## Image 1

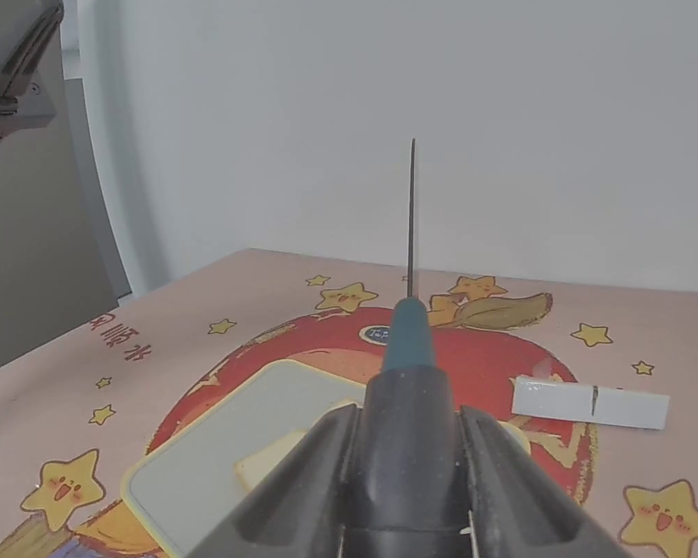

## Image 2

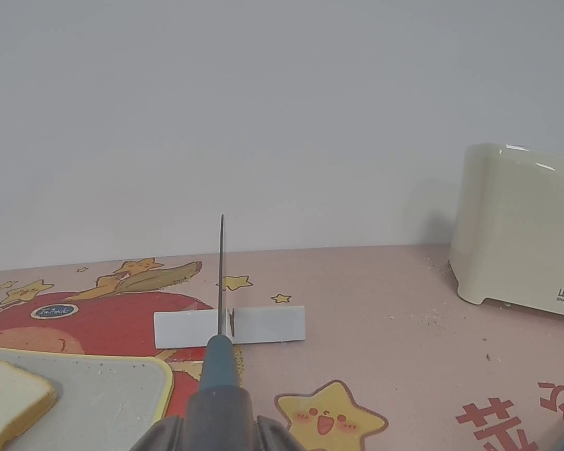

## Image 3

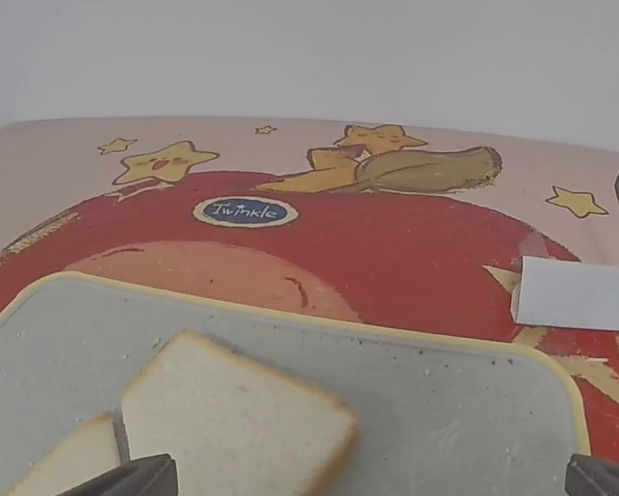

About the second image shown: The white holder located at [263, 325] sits 7.7 in from the camera.
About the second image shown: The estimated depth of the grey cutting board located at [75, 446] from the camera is 3.3 in.
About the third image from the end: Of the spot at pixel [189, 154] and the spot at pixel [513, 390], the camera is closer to the spot at pixel [513, 390].
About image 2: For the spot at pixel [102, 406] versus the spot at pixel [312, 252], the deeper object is the spot at pixel [312, 252].
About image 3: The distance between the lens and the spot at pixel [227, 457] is 4.7 in.
